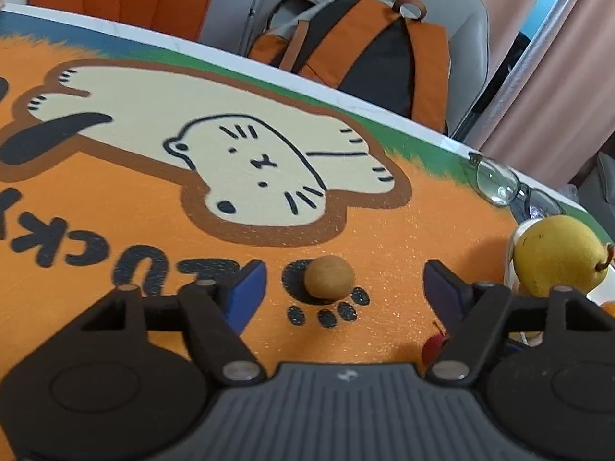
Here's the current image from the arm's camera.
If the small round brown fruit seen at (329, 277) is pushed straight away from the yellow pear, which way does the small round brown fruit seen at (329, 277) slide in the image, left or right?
Left

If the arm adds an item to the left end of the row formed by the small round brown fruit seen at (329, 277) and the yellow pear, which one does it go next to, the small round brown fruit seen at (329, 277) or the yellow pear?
The small round brown fruit

